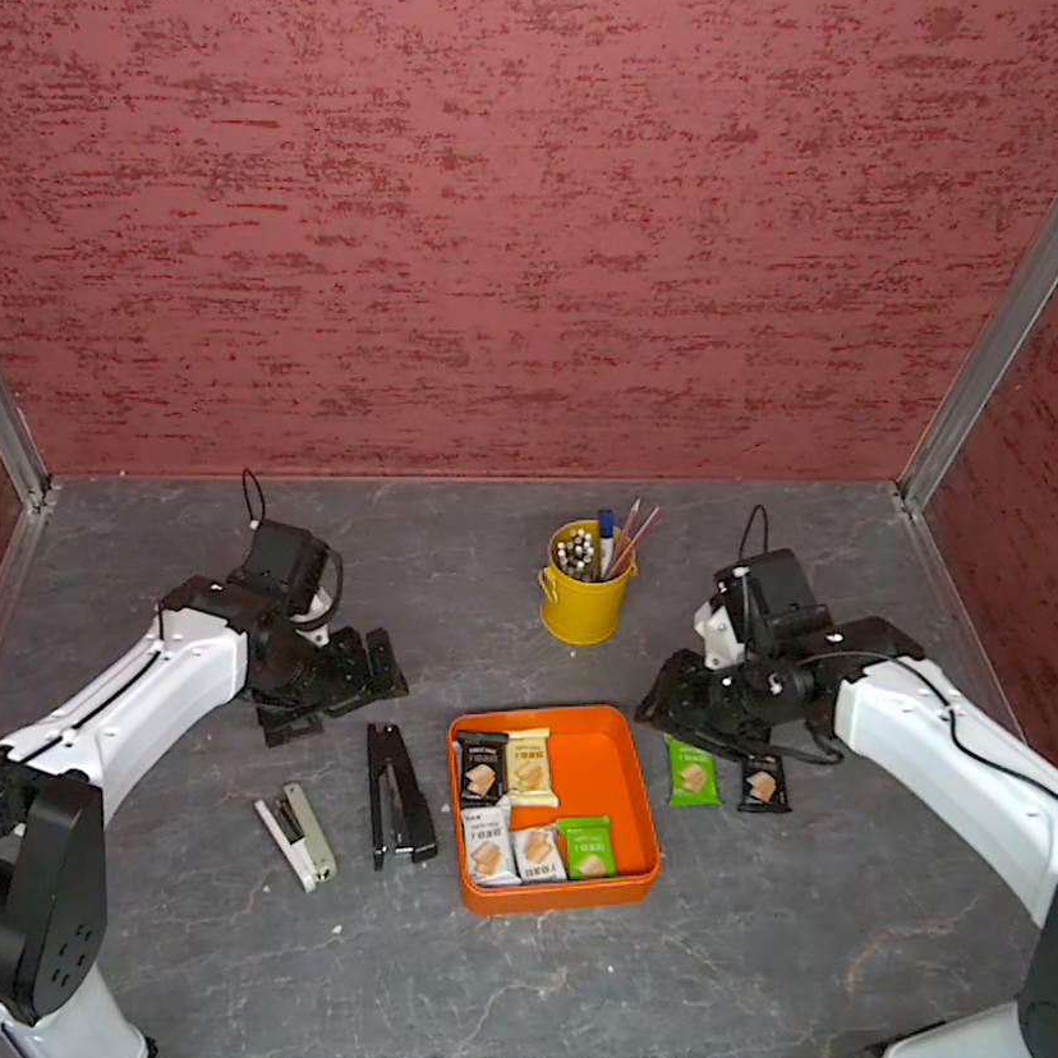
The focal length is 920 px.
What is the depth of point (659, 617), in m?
1.108
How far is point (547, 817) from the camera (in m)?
0.927
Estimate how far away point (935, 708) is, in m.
0.559
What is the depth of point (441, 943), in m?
0.861
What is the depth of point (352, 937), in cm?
86.2
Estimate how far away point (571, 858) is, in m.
0.898
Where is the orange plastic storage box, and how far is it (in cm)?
(552, 803), 94.0 cm
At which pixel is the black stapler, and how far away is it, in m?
(401, 822), 0.913 m
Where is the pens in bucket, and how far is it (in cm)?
(601, 555), 104.5 cm
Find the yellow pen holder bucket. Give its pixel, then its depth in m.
(579, 612), 1.041 m
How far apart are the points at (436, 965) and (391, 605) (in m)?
0.427
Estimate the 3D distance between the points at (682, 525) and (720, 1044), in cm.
61.7
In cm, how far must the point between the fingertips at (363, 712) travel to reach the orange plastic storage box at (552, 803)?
21.8
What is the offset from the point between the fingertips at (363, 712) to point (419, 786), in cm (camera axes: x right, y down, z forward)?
5.4, 8.3, 4.6
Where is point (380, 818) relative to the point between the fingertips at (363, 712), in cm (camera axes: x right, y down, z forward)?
1.5, 10.8, 2.0
